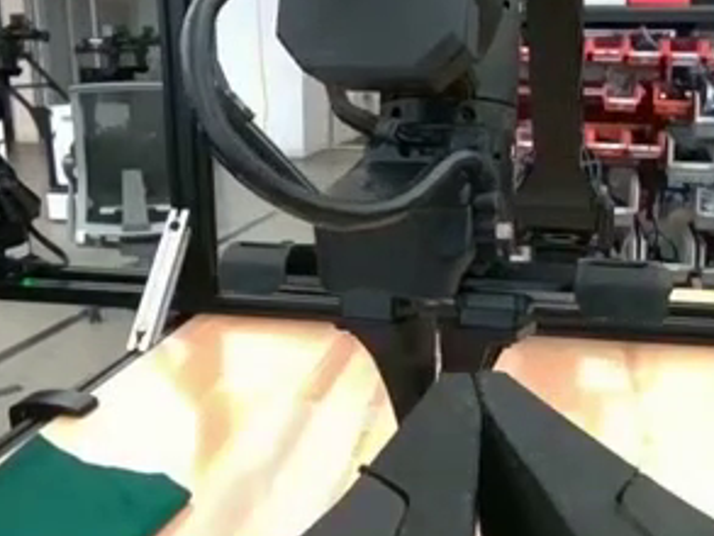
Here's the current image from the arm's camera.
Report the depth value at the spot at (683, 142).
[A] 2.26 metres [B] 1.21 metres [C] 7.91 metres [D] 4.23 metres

A

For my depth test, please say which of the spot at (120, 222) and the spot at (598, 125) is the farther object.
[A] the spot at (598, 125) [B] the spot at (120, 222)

B

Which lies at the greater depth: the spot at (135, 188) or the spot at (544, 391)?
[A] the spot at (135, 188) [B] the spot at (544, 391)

A

